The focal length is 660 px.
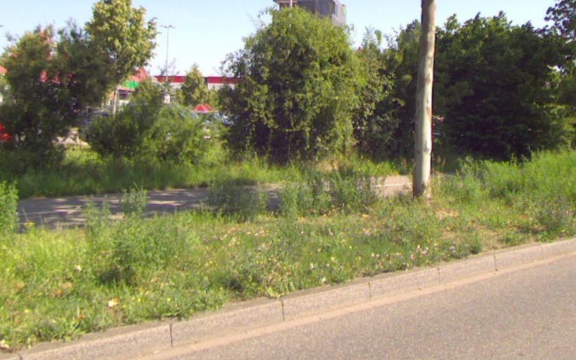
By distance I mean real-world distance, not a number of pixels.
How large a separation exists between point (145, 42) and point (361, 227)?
16.1 m

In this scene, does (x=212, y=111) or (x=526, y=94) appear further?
(x=526, y=94)

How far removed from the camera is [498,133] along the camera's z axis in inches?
889

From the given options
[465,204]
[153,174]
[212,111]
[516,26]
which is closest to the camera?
[465,204]

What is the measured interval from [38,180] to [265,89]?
5.91m

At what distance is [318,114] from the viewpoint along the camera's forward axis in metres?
16.5

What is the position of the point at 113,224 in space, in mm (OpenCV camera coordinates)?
(-2140, 524, 8087)

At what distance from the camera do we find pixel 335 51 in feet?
52.7

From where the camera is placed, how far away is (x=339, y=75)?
16116 mm

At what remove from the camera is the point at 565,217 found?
325 inches

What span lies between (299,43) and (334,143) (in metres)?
2.59

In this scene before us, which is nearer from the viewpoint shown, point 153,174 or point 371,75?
point 153,174

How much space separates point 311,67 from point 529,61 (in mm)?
10251

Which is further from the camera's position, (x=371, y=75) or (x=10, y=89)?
(x=371, y=75)

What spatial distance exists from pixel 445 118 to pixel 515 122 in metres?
3.90

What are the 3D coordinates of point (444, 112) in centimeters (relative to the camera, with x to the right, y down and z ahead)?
(499, -209, 2099)

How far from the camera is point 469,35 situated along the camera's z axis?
23.0 meters

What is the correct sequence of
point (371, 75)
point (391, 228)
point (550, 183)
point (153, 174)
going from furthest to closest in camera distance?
point (371, 75) → point (153, 174) → point (550, 183) → point (391, 228)

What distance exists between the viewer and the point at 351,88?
636 inches

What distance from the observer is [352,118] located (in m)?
20.3

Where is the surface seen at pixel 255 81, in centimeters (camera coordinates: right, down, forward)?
(-85, -247, 1693)

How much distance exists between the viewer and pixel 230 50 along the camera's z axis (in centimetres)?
1741

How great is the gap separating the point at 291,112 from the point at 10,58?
21.6 ft
